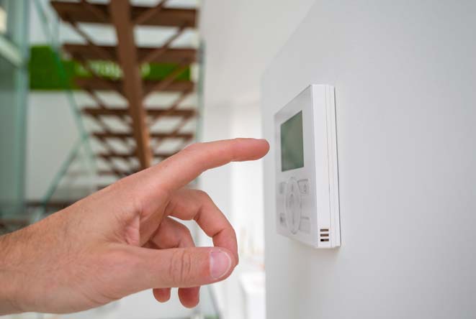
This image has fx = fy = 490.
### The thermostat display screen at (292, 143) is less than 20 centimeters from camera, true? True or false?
False.

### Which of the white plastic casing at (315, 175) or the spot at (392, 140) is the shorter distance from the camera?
The spot at (392, 140).

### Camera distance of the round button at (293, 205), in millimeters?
395 millimeters.

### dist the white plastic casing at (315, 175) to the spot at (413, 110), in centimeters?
9.5 centimeters.

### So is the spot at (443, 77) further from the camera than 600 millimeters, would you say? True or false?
False.

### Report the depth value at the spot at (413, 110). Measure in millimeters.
275 millimeters.

